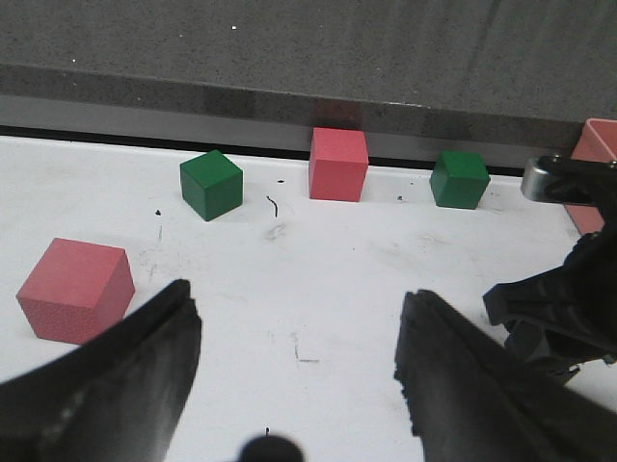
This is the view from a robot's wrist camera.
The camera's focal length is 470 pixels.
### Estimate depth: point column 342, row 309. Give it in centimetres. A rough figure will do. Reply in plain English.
From the lens, point column 342, row 309 is about 45 cm away.

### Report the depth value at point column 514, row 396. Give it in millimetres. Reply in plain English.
Point column 514, row 396 appears at a camera distance of 69 mm.

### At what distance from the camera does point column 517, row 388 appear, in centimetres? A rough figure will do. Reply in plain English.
The distance between the lens and point column 517, row 388 is 7 cm.

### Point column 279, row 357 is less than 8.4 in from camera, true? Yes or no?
No.

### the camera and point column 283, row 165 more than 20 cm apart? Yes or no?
Yes.

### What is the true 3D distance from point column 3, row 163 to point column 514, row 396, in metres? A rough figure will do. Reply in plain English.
The 3D distance between point column 3, row 163 and point column 514, row 396 comes to 0.60 m.

